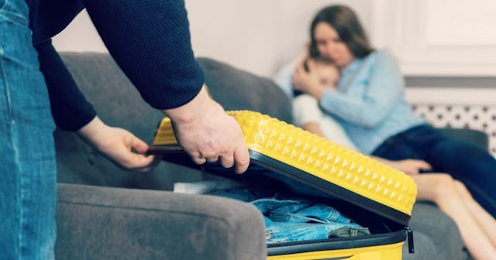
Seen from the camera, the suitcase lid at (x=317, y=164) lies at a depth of 189.4 centimeters.
